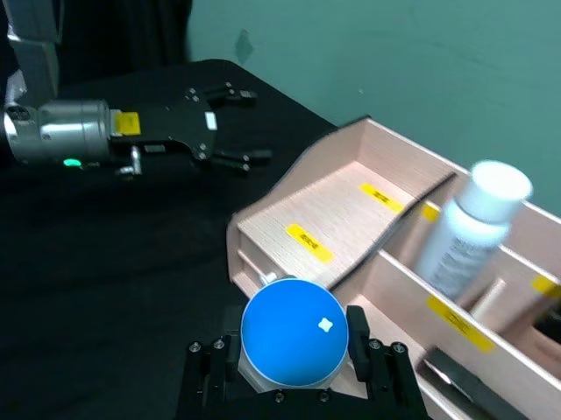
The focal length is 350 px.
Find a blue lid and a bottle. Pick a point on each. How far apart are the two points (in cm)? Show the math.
Blue lid: at (294, 332), depth ≈ 15.4 cm
Bottle: at (472, 227), depth ≈ 22.1 cm
Gap in the image plane ≈ 12.5 cm
Depth gap = 22.1 − 15.4 = 6.7 cm
Straight-line distance = √(gap in the image plane² + depth gap²) = √(12.5² + 6.7²) = 14.2 cm
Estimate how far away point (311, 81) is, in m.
0.640
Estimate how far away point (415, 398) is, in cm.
11.5
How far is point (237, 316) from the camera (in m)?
0.153
